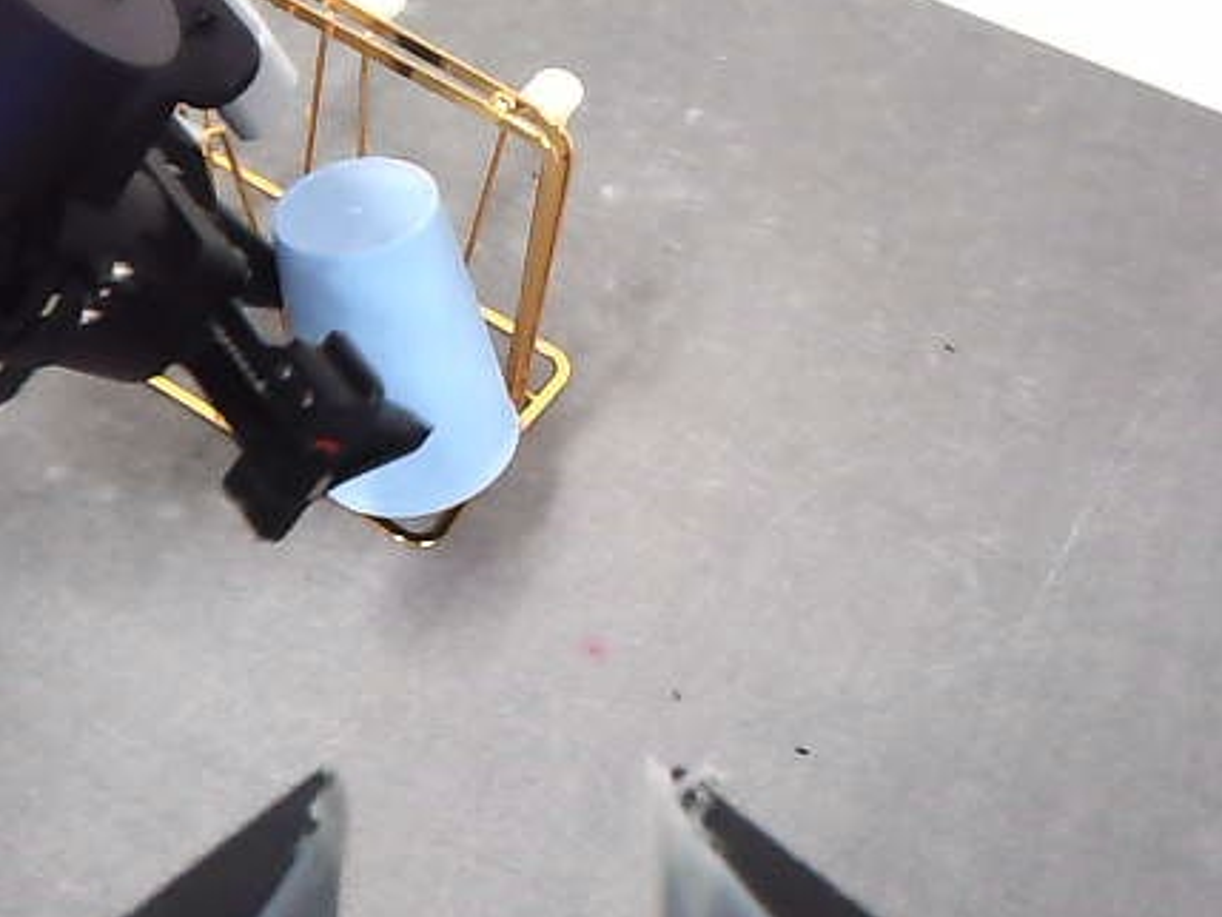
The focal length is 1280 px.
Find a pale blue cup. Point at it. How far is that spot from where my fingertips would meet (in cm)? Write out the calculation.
Where the fingertips would meet: at (519, 801), depth ≈ 13.4 cm
Pale blue cup: at (368, 252), depth ≈ 38.5 cm
Forward = object depth − fingertip depth = 38.5 − 13.4 = 25.1 cm
Right of the fingertips ≈ -4.5 cm
Down from the fingertips ≈ -11.6 cm
Straight-line distance = √(forward² + right² + down²) = √(25.1² + (-4.5)² + (-11.6)²) = 28.0 cm
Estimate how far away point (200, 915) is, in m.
0.095
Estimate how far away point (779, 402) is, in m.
0.596
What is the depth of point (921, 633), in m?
0.538
